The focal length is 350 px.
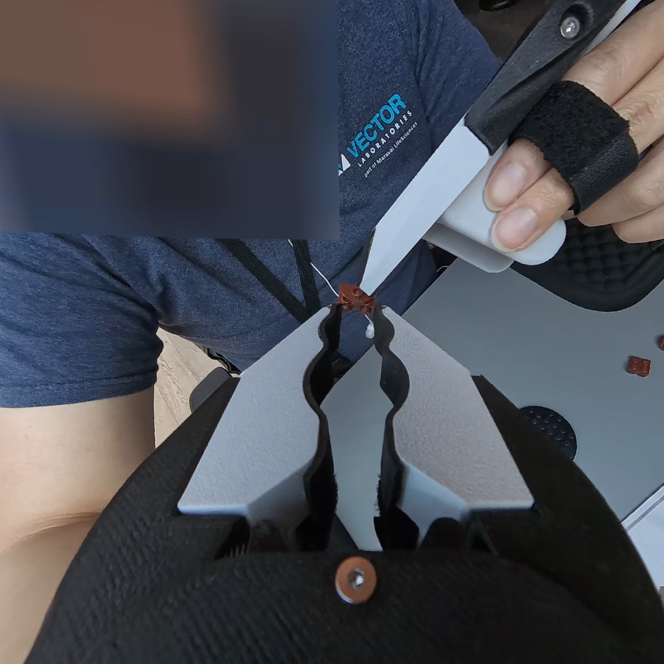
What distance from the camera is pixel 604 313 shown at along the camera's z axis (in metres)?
0.336

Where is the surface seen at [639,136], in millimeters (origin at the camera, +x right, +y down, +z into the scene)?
(101, -63, 105)

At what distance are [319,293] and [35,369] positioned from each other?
0.238 meters

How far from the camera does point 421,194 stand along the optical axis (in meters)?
0.120

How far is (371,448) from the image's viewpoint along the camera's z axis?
0.386 meters

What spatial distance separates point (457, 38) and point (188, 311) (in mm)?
361

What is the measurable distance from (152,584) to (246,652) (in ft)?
0.065

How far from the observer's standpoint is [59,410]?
0.833 feet

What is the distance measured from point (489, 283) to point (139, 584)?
42.5 cm

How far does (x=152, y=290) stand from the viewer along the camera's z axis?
31.4 centimetres

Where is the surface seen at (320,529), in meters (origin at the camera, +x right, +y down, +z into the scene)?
(-0.009, 0.199, 0.345)

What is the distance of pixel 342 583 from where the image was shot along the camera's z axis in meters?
0.050

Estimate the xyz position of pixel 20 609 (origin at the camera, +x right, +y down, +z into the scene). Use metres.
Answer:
(-0.144, 0.130, 0.174)

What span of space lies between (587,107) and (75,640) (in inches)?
6.64

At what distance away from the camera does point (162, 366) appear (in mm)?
1719

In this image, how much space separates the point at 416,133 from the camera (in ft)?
1.147

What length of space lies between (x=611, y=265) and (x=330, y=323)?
0.366 metres

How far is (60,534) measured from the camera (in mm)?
223
